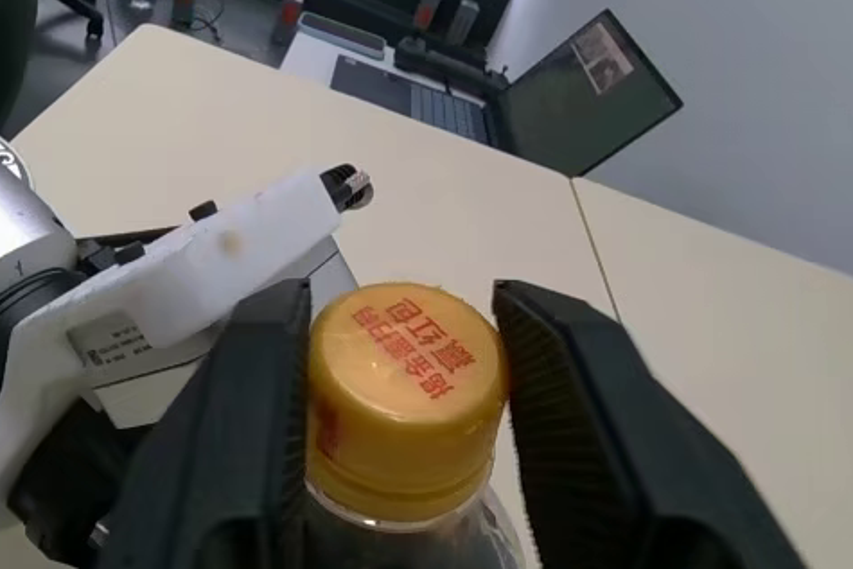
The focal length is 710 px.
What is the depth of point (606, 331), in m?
0.080
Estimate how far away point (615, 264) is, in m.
0.554
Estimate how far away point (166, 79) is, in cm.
54.4
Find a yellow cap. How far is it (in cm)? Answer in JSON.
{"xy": [408, 383], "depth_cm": 8.6}
